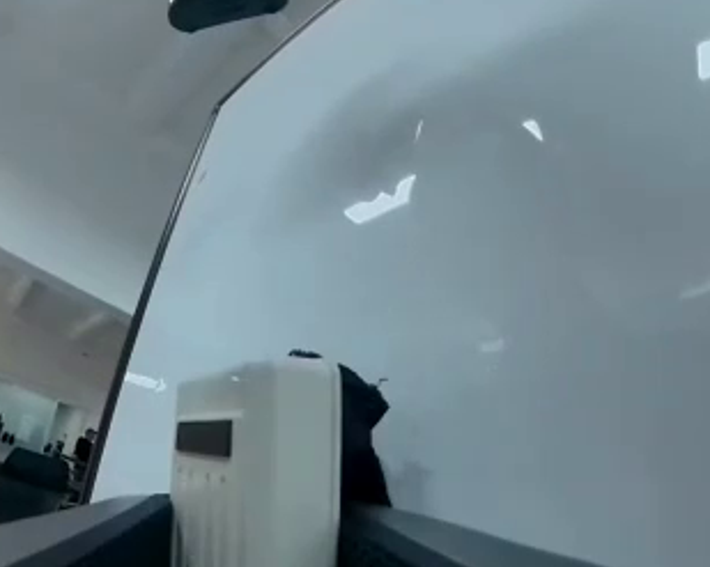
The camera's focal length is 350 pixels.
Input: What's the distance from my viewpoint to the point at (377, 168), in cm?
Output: 22.5 cm
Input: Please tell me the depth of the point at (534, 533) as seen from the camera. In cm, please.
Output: 9.7 cm
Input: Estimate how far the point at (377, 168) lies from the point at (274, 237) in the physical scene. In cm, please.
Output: 8.6 cm
